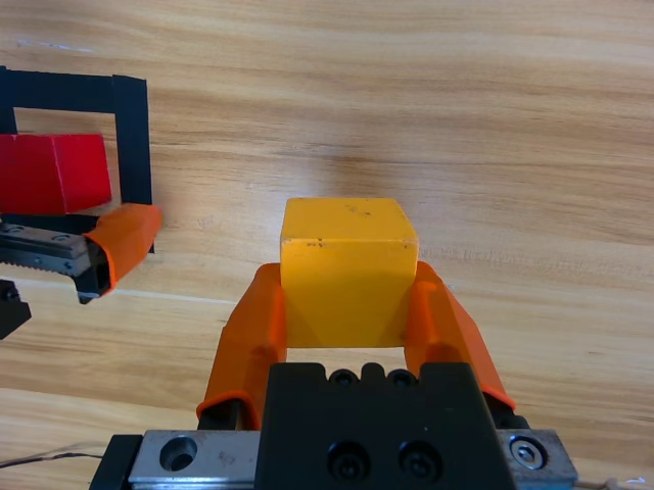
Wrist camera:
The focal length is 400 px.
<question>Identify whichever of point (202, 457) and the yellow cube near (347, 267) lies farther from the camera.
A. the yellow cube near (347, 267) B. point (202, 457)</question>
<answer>A. the yellow cube near (347, 267)</answer>
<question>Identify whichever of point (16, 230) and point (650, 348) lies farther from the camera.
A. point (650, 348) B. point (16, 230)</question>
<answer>A. point (650, 348)</answer>
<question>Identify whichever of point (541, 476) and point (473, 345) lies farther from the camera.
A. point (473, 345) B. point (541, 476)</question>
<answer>A. point (473, 345)</answer>
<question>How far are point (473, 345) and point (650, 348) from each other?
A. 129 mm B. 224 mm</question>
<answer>B. 224 mm</answer>
